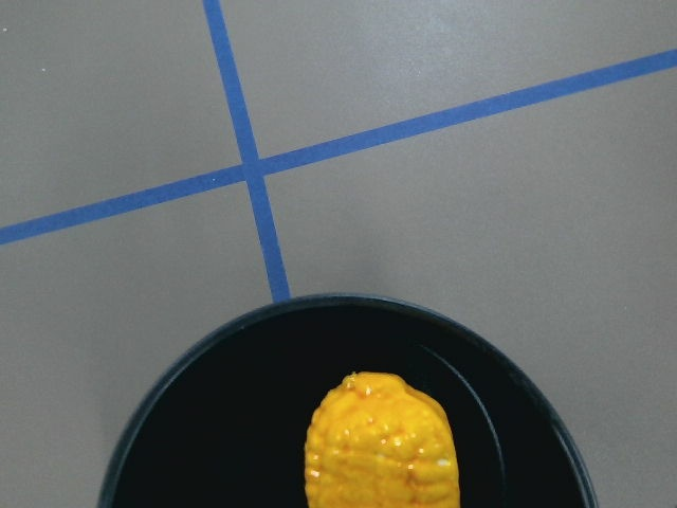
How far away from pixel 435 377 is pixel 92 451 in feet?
0.61

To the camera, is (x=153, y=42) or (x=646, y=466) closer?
(x=646, y=466)

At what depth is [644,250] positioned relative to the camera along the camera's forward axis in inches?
10.15

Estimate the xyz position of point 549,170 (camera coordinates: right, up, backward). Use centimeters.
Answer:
(11.6, 4.5, -26.8)

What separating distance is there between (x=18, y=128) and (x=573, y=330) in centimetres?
33.9

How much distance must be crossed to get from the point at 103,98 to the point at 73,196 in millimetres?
61

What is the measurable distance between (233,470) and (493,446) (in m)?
0.13

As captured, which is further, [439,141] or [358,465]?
[439,141]

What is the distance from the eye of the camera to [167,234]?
0.908 feet

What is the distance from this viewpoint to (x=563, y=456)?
0.555 ft

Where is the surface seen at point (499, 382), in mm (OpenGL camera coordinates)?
(64, -52, -193)

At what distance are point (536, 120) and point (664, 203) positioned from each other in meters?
0.08

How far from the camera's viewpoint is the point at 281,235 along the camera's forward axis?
0.27m

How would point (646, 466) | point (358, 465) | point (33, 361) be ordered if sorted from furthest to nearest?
point (33, 361)
point (646, 466)
point (358, 465)

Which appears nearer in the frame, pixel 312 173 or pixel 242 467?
pixel 242 467

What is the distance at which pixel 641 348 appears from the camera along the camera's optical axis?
25.0cm

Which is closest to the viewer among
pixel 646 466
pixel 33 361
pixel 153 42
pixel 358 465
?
pixel 358 465

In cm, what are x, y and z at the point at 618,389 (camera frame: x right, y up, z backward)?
(14.2, -7.0, -24.8)

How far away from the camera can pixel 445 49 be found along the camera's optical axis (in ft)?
0.93

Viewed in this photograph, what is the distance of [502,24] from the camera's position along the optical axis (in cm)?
28.3

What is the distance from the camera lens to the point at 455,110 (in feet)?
0.91

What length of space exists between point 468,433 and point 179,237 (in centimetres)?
18.5

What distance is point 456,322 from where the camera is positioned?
259mm
